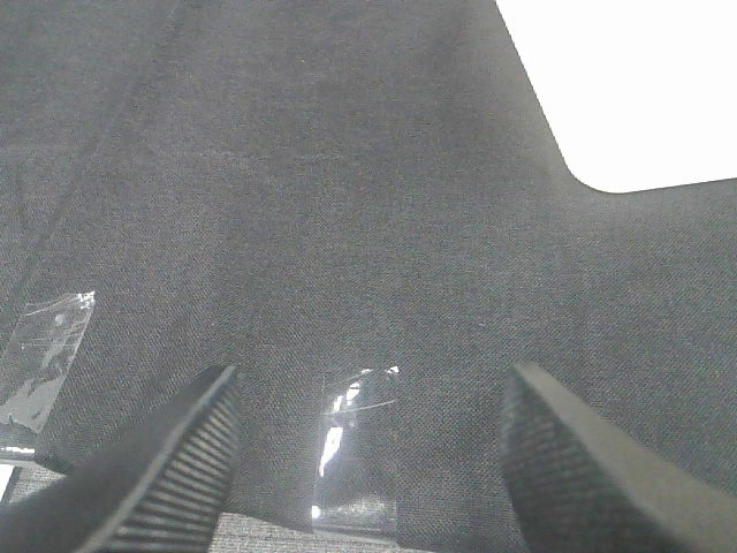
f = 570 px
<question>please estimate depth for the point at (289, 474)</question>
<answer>32.9 cm.</answer>
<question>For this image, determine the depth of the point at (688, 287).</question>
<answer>38.1 cm.</answer>
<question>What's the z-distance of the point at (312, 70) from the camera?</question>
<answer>52.7 cm.</answer>
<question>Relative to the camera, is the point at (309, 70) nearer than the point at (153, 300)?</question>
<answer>No.</answer>
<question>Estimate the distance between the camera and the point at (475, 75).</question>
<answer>51.0 cm.</answer>
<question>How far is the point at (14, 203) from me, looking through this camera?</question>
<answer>45.6 cm.</answer>
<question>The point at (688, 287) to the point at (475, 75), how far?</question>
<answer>25.0 cm.</answer>
